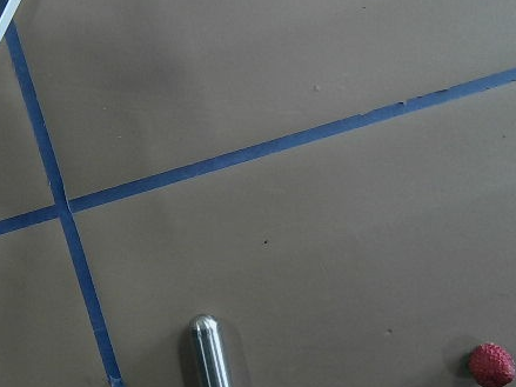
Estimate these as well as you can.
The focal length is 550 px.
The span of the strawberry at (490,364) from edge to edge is 3 centimeters.
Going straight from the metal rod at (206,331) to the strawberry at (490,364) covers 20 centimeters.
